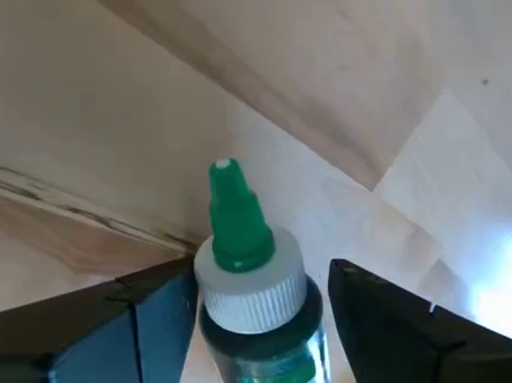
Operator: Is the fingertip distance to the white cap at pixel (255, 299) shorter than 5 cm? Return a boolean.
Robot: true
